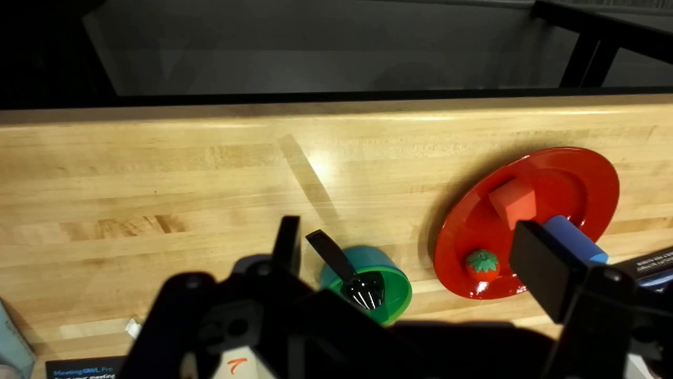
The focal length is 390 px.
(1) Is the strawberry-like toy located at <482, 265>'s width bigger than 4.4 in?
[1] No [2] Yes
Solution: [1] No
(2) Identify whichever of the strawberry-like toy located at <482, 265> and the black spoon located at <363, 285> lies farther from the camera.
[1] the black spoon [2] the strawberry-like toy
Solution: [2] the strawberry-like toy
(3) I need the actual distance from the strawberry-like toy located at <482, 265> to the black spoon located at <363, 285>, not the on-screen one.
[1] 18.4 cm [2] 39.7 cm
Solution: [1] 18.4 cm
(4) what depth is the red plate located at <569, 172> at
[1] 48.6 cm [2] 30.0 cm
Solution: [1] 48.6 cm
